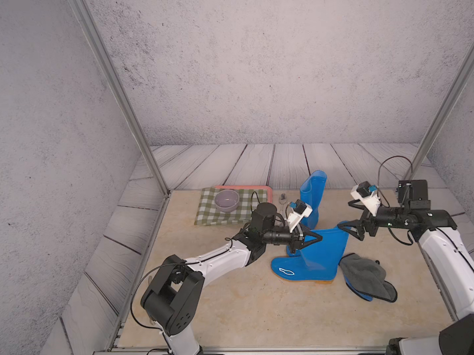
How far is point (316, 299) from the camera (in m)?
0.881
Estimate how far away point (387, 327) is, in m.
0.826
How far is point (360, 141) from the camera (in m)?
1.073
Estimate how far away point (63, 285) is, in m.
0.654
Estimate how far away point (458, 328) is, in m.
0.427
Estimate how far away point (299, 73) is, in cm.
86.4
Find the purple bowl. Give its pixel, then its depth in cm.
(225, 201), 114.2 cm
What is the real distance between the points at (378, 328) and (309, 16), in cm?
99.8
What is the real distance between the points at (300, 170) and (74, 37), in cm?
89.8
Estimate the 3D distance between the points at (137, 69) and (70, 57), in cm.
19.7
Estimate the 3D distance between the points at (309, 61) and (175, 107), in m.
0.518
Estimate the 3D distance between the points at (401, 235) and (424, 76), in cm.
61.0
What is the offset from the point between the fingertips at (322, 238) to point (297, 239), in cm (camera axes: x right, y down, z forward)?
-7.9, -0.5, -5.6
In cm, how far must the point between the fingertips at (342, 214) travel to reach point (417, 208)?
20.8
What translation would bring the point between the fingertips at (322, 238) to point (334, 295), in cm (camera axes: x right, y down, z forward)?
7.6, 21.9, 14.2
